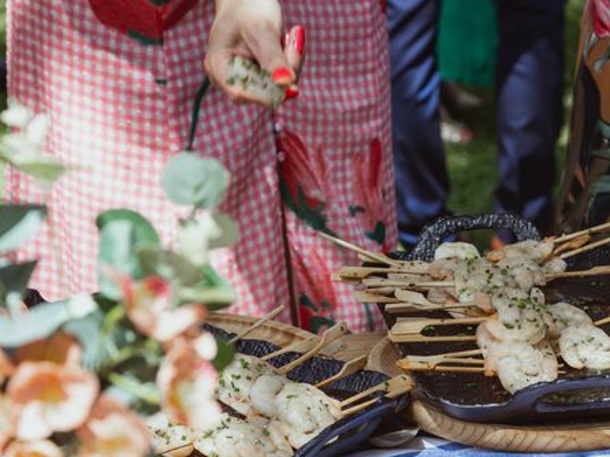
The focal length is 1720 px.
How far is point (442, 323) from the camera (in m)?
1.706
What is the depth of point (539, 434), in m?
1.540
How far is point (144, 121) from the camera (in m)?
1.863
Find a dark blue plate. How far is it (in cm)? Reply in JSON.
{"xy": [577, 389], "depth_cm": 155.6}
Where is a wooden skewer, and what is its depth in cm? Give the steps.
Position in the image: (376, 271)
Endpoints: (333, 275), (427, 268)
Apparent size = sqrt((427 - 333)^2 + (275 - 268)^2) = 94 px
Actual size: about 9.6 cm
Distance = focal length * actual size / apparent size = 1720 * 9.6 / 94 = 175.7 cm
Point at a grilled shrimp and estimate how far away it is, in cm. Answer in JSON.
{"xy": [242, 446], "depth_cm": 146.6}
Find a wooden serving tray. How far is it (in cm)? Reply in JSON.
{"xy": [562, 433], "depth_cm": 154.6}
